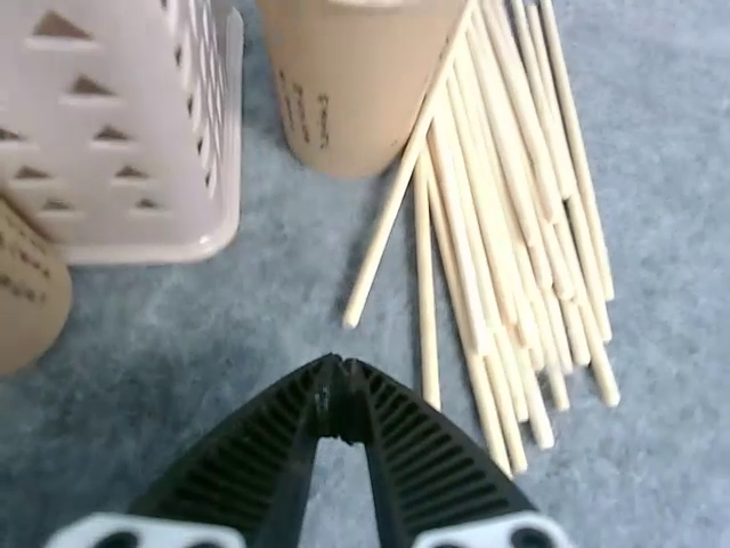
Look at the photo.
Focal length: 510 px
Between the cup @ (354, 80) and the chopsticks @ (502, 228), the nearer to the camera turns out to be the cup.
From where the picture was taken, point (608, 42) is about 27.5cm away.
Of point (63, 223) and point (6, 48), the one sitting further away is point (63, 223).
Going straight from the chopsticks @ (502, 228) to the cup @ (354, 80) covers 7.9cm.
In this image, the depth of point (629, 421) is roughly 17.5cm.
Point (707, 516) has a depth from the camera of 16.3cm.
